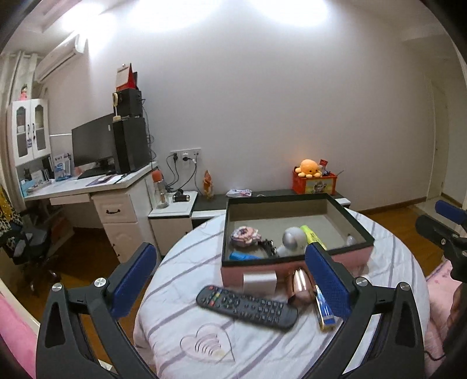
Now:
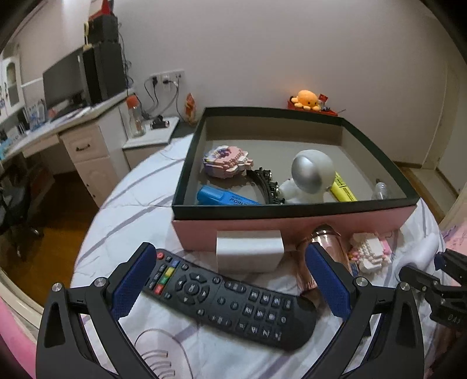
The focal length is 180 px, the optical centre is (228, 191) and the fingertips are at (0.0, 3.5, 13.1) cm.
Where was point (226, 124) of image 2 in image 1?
[243, 209]
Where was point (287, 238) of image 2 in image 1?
[279, 275]
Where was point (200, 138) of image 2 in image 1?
[228, 221]
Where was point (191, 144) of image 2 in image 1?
[225, 229]
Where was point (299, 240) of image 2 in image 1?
[286, 275]
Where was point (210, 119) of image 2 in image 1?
[232, 206]
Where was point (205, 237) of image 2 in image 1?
[236, 276]
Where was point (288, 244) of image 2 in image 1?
[280, 278]
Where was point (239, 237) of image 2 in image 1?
[254, 274]
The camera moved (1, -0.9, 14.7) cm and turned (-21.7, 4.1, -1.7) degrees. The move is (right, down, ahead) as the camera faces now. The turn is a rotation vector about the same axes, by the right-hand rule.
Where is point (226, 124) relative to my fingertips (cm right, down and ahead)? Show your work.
Same point in image 1: (243, 209)
Lens distortion: too large to triangulate
Estimated depth ~ 30.0 cm
Right of the camera ~ -0.4 cm
Down from the camera ~ -11.9 cm
From the fingertips = (right, down, depth) - fingertips = (-0.4, -11.9, 30.0) - (0.0, 3.5, 13.1) = (-0.4, -15.4, 16.9) cm
Between the fingers? no
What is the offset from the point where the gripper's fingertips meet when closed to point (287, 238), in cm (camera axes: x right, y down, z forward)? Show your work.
Same point in image 1: (279, 275)
Lens distortion: too large to triangulate
Estimated depth ~ 13.9 cm
Right of the camera ~ 4.8 cm
Down from the camera ~ 3.9 cm
From the fingertips = (right, down, depth) - fingertips = (4.8, 3.9, 13.9) - (0.0, 3.5, 13.1) = (4.8, 0.4, 0.8) cm
Between the fingers? maybe
